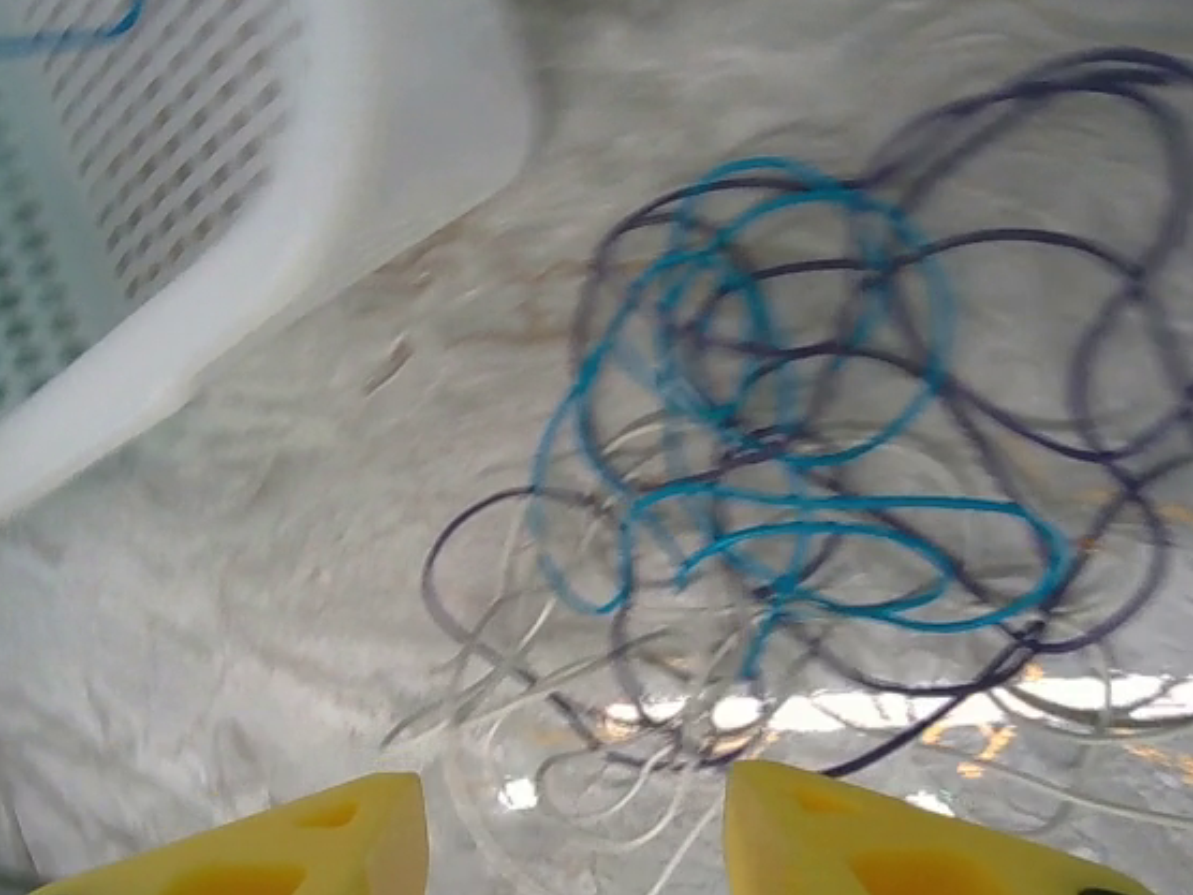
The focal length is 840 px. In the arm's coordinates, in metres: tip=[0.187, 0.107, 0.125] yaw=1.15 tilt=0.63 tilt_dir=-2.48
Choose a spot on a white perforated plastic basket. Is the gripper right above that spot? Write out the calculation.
White perforated plastic basket: at (97, 213)
Spot straight below the gripper: (842, 577)
Offset right in the image ≈ -0.258 m
Offset up in the image ≈ 0.102 m
Image right, in the arm's axes = (cos(yaw), sin(yaw)) = (cos(1.15), sin(1.15)) = (0.408, 0.913)
Image up, in the arm's axes = (-sin(yaw), cos(yaw)) = (-0.913, 0.408)
Move = offset right × image right + offset up × image up = -0.258 × (0.408, 0.913) + 0.102 × (-0.913, 0.408) = (-0.198, -0.194) m
Goal = tip + move = (0.187, 0.107) + (-0.198, -0.194) = (-0.011, -0.087) m
Length of the move = √((-0.198)² + (-0.194)²) = 0.277 m
Lined up (within 0.02 m)? 0.277 ≥ 0.02, so no
